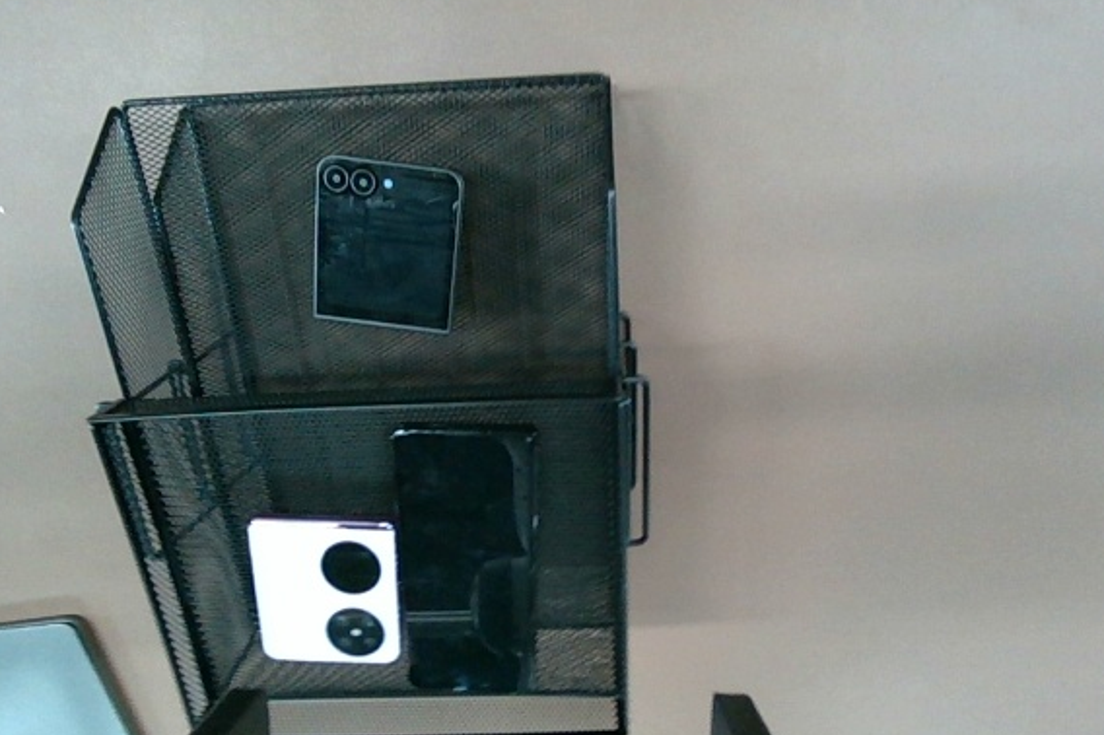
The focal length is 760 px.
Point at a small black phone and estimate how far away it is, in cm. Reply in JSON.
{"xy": [383, 216], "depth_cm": 38.0}
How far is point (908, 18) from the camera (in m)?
0.40
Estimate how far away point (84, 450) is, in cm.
52.3
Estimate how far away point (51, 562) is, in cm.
56.1
